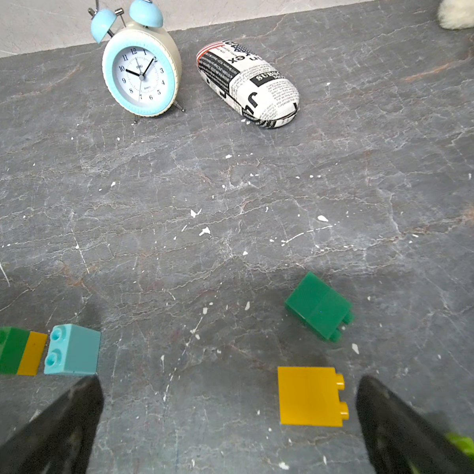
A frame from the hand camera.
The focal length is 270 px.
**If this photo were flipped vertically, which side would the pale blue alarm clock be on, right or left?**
left

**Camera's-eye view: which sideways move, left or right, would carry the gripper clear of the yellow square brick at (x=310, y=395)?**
left

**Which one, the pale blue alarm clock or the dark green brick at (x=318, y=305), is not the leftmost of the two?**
the dark green brick

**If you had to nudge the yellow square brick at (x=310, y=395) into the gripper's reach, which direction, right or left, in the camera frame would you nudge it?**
left

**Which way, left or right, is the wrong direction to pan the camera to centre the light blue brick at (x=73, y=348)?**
right

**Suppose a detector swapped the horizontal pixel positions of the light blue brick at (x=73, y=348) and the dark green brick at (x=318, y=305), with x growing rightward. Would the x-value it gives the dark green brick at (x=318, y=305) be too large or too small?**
too small

